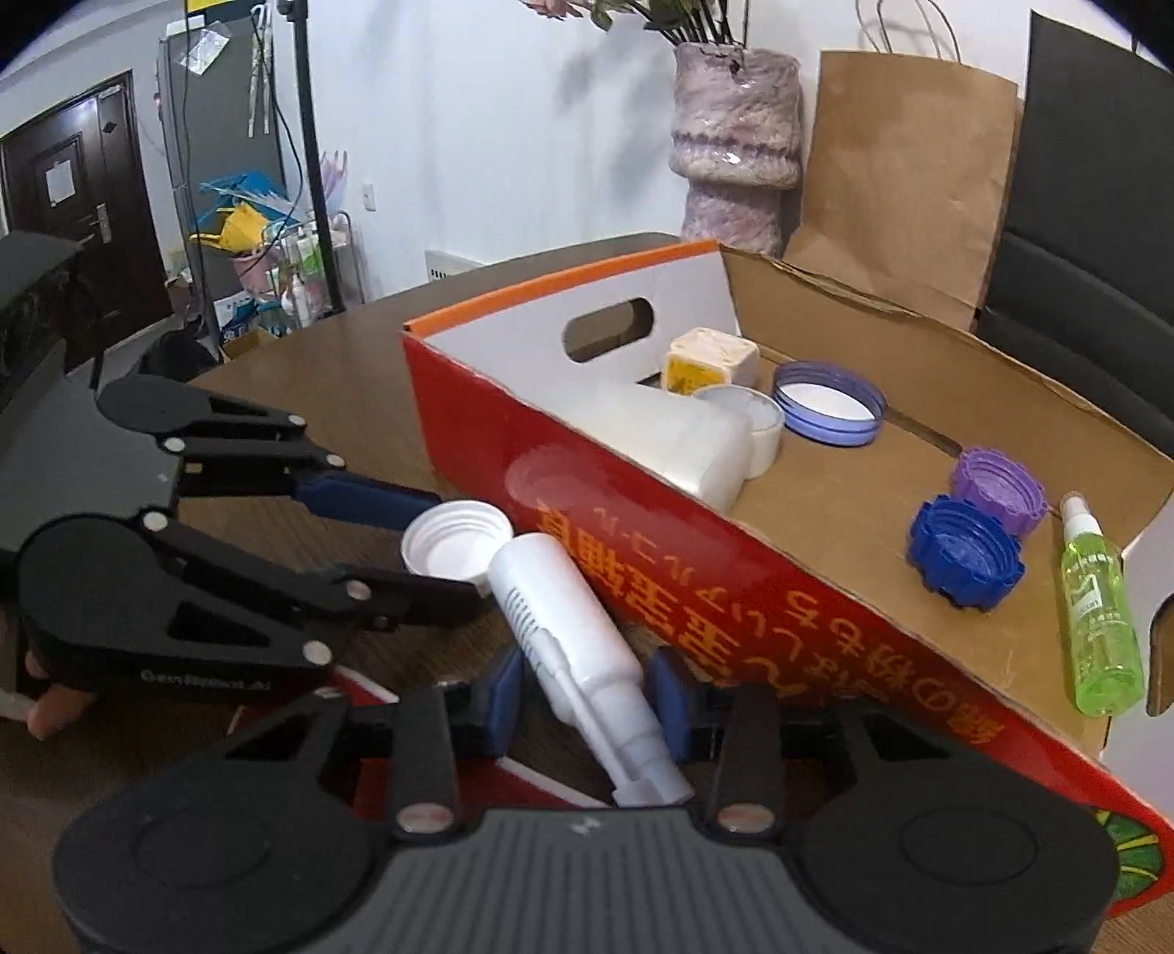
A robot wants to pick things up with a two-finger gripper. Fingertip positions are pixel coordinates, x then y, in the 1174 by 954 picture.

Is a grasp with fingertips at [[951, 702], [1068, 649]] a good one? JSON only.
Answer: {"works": false, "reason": "misses"}

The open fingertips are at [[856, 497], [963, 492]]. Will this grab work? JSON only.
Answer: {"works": false, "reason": "misses"}

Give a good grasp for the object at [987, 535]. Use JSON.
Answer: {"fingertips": [[889, 518], [1025, 613]]}

